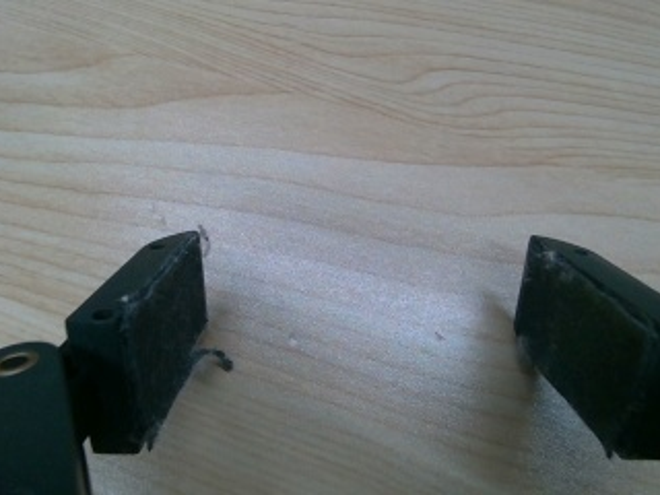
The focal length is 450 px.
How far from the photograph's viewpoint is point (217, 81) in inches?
5.40

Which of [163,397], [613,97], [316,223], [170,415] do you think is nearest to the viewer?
[163,397]

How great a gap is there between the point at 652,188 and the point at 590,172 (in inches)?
0.63

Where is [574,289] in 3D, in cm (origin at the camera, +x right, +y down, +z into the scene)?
(4.0, 0.7, 7.3)

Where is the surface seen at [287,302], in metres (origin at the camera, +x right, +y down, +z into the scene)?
(-0.010, 0.013, 0.103)

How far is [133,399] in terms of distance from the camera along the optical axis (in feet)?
0.207

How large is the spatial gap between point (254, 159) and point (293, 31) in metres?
0.055

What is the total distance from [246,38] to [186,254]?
97mm

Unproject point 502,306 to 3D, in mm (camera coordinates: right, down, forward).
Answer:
(39, 13, 103)

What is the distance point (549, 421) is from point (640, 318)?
3.9 centimetres

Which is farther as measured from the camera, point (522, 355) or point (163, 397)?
point (522, 355)

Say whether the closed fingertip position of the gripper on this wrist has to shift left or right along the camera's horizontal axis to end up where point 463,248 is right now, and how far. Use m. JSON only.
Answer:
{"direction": "right", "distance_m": 0.025}

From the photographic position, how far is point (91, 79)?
0.451 feet

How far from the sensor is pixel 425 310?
10.2 cm

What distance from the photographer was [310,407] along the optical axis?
92 mm

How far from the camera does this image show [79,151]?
124 mm

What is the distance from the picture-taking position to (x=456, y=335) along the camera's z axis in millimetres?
100

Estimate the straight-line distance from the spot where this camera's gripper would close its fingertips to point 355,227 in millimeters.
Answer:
13

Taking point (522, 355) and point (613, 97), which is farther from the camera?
point (613, 97)

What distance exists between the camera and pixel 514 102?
0.134 metres

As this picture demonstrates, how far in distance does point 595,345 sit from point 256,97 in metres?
0.108

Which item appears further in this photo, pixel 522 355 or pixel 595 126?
pixel 595 126

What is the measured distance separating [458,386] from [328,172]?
0.205 ft

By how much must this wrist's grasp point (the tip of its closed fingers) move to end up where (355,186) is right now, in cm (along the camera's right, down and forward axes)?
(-0.1, -2.5, 0.6)

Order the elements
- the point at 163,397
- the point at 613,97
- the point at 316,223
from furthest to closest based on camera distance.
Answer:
the point at 613,97 > the point at 316,223 > the point at 163,397

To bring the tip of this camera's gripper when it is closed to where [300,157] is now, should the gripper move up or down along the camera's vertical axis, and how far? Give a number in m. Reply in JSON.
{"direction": "up", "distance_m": 0.033}

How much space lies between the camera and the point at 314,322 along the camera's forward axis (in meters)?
0.101
